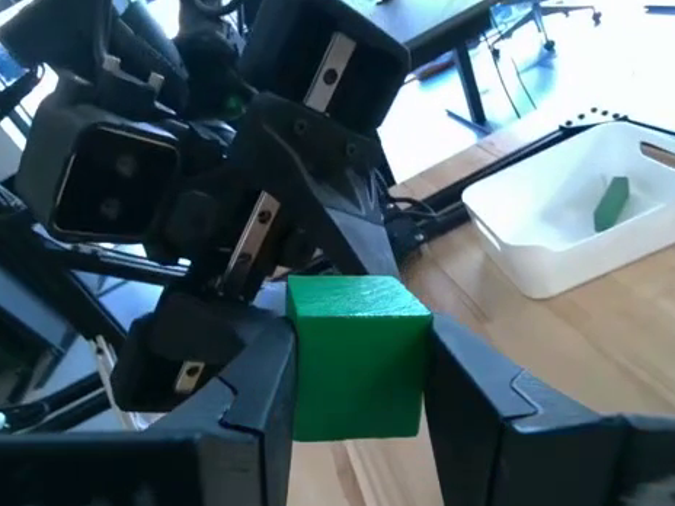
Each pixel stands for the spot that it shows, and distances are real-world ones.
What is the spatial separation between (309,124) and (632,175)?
509mm

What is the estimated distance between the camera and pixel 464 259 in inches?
23.17

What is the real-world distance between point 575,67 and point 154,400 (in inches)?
122.94

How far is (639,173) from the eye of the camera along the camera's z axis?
1.762 ft

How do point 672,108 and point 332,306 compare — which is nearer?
point 332,306

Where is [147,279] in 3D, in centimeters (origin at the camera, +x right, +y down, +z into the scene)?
(-23.1, 3.3, 56.0)

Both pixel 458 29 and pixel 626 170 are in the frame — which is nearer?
pixel 626 170

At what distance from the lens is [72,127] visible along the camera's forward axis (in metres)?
0.15

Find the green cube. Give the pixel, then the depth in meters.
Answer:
(360,355), 0.103 meters

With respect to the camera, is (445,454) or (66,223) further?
(66,223)

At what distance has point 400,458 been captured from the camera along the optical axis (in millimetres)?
417

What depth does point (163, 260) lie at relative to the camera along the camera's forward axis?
7.85 inches

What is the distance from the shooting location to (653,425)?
4.2 cm

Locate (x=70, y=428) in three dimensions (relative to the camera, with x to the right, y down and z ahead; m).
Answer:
(-0.373, 0.245, 0.633)

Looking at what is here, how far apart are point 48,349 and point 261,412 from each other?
10.071 ft

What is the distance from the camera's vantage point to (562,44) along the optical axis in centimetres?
307.3

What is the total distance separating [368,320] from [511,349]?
0.40 meters

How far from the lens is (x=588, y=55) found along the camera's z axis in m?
2.80
